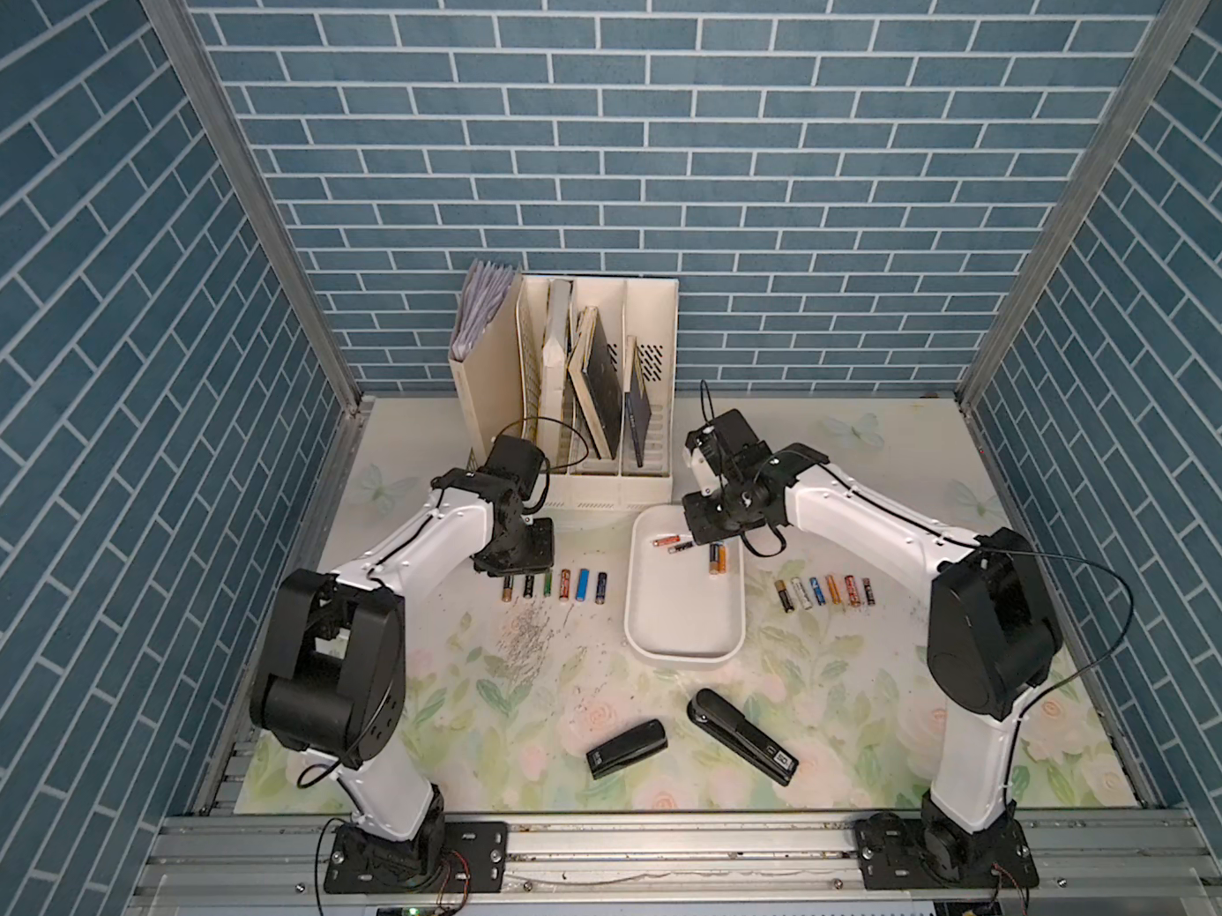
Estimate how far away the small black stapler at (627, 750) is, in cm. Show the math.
Opposite edges: (588, 769), (666, 730)
Real size ~ 10.6 cm
Size in the image = sqrt((666 - 588)**2 + (769 - 730)**2) = 87 px
Focal length ~ 650 px
Distance = focal length * real size / size in the image = 650 * 10.6 / 87 = 79.2 cm
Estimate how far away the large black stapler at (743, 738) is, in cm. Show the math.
Opposite edges: (690, 698), (796, 779)
Real size ~ 15.8 cm
Size in the image = sqrt((796 - 690)**2 + (779 - 698)**2) = 133 px
Distance = focal length * real size / size in the image = 650 * 15.8 / 133 = 77.2 cm
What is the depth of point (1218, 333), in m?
0.74
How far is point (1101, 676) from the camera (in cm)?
93.5
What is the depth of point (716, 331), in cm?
115.5
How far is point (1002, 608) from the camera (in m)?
0.55
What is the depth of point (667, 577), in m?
1.00
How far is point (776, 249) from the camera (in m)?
1.04
